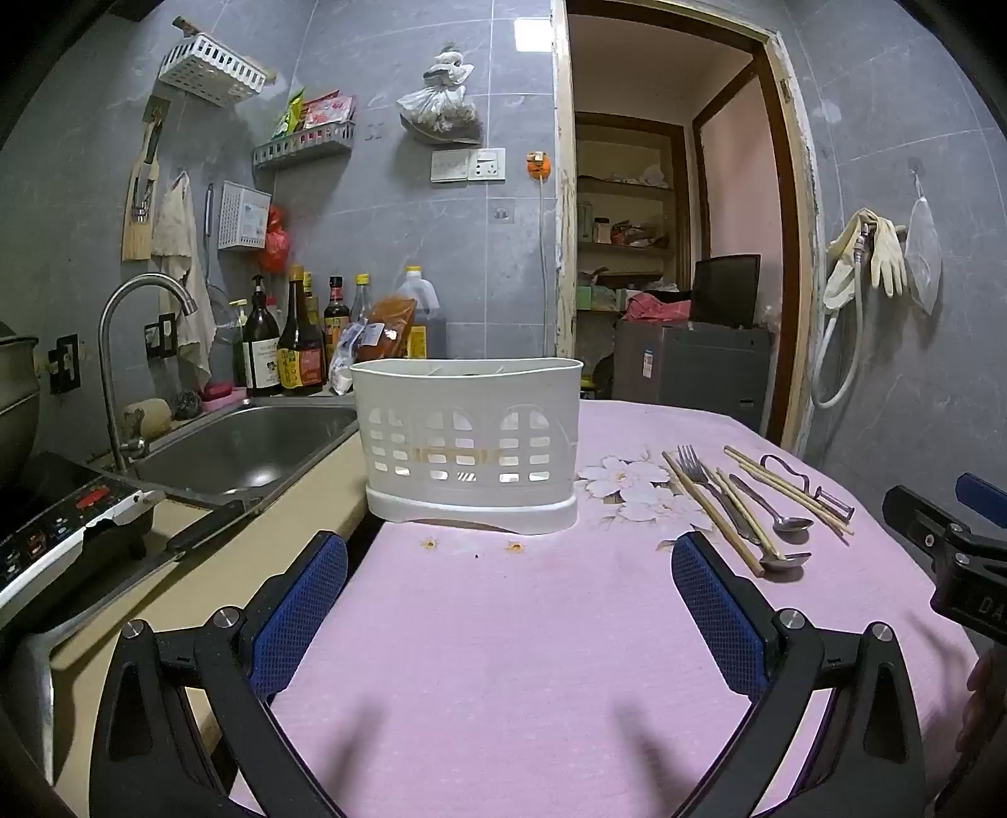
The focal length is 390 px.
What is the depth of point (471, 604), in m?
0.219
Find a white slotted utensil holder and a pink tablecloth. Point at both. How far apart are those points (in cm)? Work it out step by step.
White slotted utensil holder: pixel (469, 441), depth ≈ 28.1 cm
Pink tablecloth: pixel (504, 630), depth ≈ 19.8 cm
Gap in the image plane ≈ 10.8 cm
Depth gap = 28.1 − 19.8 = 8.3 cm
Straight-line distance = √(gap in the image plane² + depth gap²) = √(10.8² + 8.3²) = 13.6 cm
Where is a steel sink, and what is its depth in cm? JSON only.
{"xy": [246, 441], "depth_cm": 63.9}
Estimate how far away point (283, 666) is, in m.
0.064
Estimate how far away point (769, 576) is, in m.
0.222
